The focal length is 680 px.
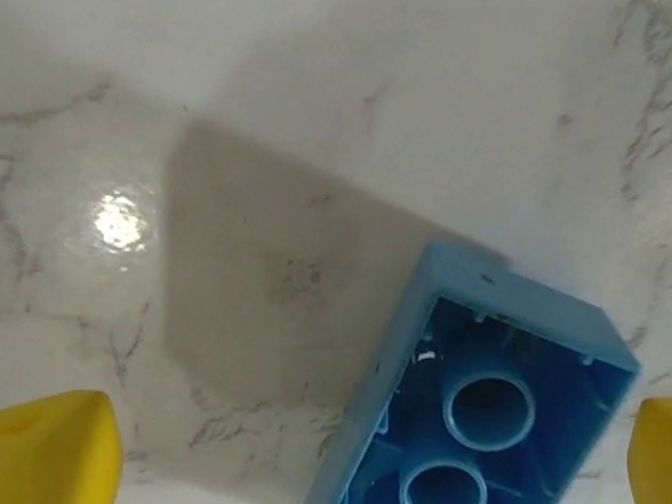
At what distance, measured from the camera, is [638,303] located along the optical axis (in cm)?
11.3

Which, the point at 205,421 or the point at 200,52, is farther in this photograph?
the point at 205,421

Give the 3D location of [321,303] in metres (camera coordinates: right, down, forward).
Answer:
(-0.002, 0.009, 0.118)

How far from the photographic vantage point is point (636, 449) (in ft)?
0.303

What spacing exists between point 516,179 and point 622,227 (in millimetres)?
19

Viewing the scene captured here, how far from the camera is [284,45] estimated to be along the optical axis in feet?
0.338

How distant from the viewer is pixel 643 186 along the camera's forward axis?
10.6 centimetres

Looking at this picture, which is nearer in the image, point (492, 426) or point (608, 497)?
point (492, 426)

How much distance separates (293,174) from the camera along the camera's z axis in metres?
0.110

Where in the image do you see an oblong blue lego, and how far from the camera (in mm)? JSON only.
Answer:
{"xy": [458, 458], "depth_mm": 100}

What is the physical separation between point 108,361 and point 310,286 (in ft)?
0.132

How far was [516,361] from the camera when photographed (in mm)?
100

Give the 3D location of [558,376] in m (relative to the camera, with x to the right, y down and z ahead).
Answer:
(0.033, 0.019, 0.100)

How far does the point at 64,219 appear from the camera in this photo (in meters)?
0.116

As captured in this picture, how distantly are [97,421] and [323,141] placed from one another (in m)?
0.052

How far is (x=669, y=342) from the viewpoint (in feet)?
0.375

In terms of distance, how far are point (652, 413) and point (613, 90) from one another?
0.048 meters
